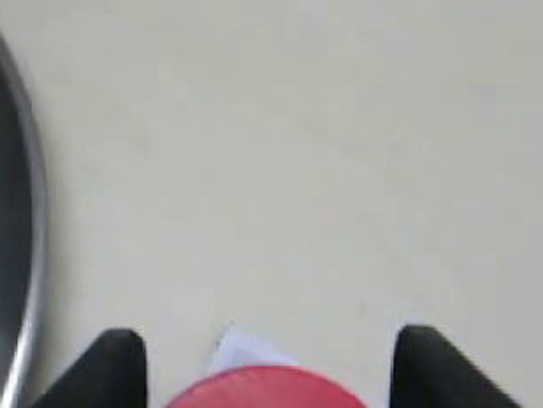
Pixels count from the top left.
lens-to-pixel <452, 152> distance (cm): 24.5
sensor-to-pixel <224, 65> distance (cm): 25.1
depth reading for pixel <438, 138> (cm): 24.6
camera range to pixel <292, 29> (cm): 25.6
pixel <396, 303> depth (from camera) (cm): 23.0
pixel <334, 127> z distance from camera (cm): 24.6
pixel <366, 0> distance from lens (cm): 26.0
